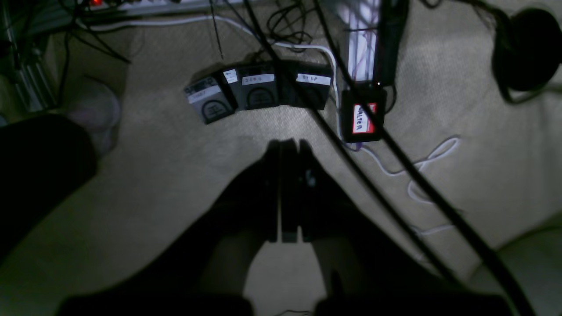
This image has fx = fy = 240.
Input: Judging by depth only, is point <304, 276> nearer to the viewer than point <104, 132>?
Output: no
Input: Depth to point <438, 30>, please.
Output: About 33.8 centimetres.
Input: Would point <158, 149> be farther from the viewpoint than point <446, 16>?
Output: yes
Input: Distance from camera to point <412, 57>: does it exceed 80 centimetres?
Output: no
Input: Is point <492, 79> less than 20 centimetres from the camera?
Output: no
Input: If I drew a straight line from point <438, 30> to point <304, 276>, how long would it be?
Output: Estimated: 50.5 centimetres.
